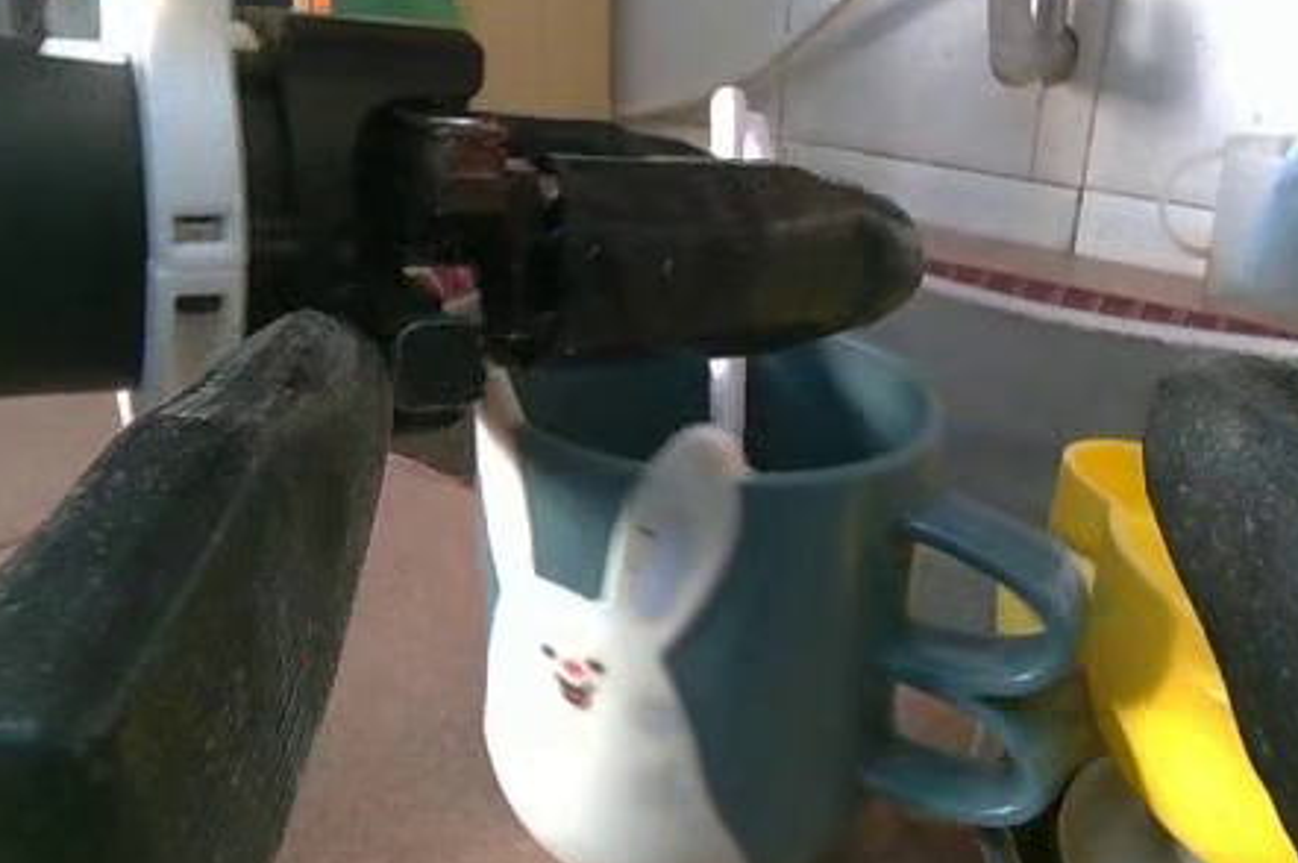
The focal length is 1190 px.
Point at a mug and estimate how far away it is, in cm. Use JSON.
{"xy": [706, 644], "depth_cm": 18.1}
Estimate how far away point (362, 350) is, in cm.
9.8
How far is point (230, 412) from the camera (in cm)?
7.5
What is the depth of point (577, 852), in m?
0.21
